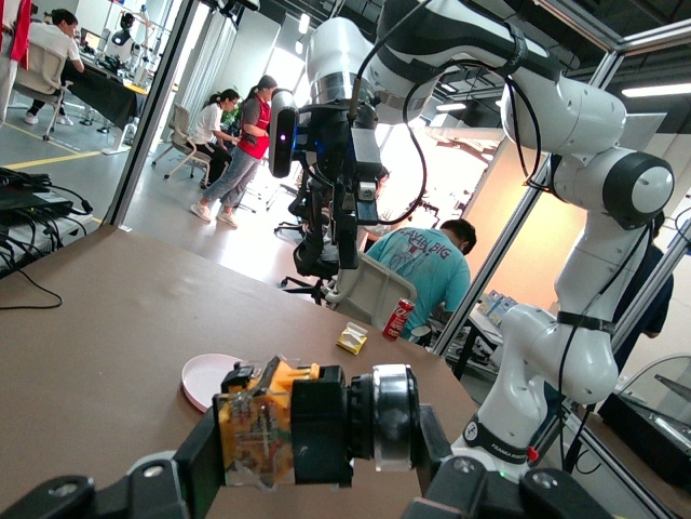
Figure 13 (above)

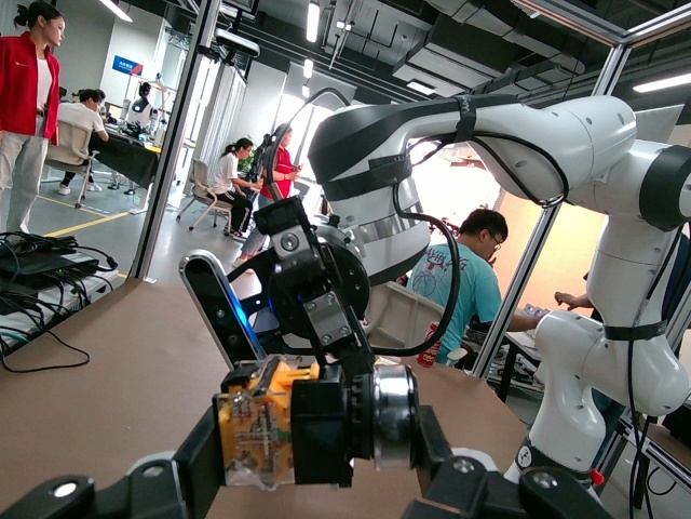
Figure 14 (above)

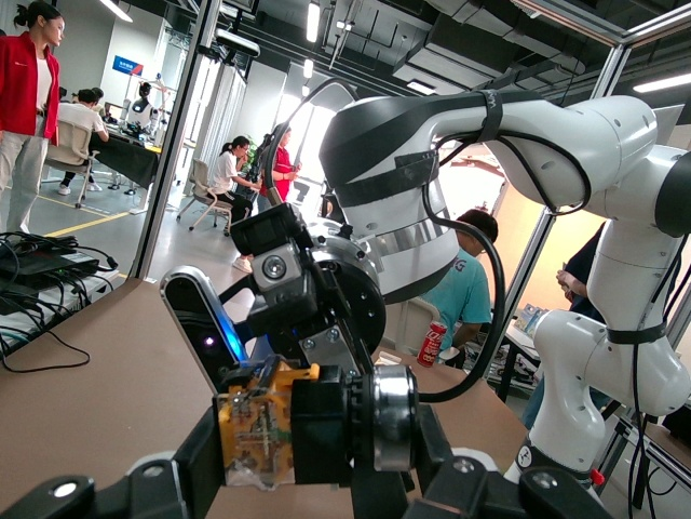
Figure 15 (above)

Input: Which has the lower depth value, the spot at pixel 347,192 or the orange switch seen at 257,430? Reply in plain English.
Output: Closer: the orange switch seen at 257,430
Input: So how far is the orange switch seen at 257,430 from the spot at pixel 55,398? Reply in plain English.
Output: The distance is about 767 millimetres.
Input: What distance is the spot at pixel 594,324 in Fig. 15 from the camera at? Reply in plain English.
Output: Depth: 734 millimetres.
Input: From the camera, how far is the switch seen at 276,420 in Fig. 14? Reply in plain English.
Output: Roughly 135 millimetres.
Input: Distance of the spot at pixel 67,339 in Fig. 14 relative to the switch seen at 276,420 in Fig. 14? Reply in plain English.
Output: It comes to 958 millimetres.
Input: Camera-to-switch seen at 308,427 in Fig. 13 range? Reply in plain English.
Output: 134 millimetres, roughly.
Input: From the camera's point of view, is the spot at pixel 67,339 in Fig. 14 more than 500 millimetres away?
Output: Yep
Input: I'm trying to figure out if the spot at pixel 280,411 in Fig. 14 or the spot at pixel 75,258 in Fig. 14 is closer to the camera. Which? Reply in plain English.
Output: The spot at pixel 280,411 in Fig. 14 sits closer.
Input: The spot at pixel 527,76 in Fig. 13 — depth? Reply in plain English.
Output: Depth: 545 millimetres.
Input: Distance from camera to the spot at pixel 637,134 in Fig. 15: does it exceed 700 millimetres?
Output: Nope
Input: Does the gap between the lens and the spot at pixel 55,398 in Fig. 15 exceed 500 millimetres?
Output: Yep
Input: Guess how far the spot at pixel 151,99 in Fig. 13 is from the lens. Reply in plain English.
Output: It's roughly 1209 millimetres from the lens.
